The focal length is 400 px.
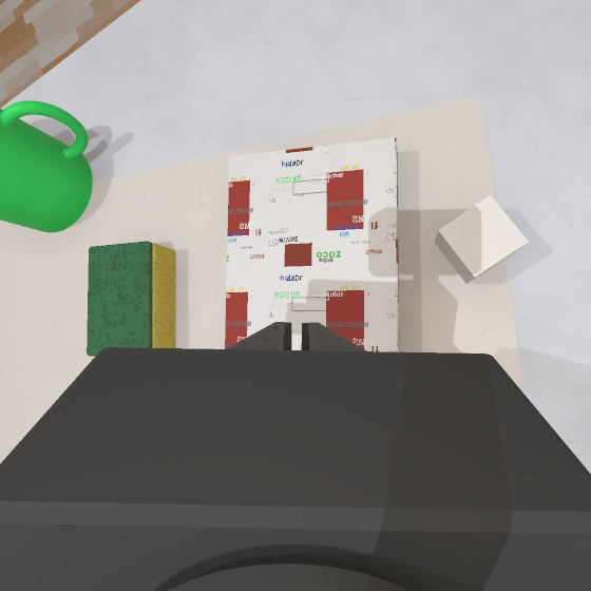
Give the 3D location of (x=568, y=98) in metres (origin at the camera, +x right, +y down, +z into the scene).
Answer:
(0.195, -0.141, 0.287)

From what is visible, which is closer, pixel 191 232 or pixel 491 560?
pixel 491 560

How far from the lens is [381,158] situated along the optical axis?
0.287 meters

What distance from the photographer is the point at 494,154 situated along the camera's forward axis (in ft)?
0.976

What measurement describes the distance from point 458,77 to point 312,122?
0.117 metres

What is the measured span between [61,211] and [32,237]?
0.064 metres

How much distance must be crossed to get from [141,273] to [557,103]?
1.104 feet

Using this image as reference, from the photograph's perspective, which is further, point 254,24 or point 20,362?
point 20,362

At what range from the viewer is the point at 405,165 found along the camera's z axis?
0.313m

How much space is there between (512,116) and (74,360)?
16.81 inches

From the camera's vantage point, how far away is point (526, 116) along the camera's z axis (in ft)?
0.964

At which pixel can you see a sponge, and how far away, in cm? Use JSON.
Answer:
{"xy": [131, 297], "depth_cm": 32.4}

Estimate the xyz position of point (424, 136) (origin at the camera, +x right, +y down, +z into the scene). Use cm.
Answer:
(10.0, -12.3, 31.1)

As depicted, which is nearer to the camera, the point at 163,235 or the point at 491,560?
the point at 491,560

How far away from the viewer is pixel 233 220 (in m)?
0.314

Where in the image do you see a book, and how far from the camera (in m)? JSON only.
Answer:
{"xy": [315, 243], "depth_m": 0.295}

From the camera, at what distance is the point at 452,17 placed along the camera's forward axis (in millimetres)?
314

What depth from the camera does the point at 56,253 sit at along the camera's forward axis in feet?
1.305

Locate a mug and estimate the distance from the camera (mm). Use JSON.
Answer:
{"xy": [41, 170], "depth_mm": 339}

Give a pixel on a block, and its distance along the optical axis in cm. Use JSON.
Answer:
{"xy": [479, 239], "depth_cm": 25.8}

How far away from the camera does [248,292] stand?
12.05 inches
